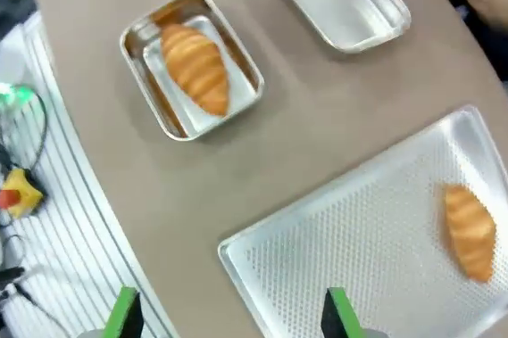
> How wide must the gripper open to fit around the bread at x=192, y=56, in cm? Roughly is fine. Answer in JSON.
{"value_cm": 7}
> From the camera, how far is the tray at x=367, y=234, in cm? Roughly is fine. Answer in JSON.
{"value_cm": 38}
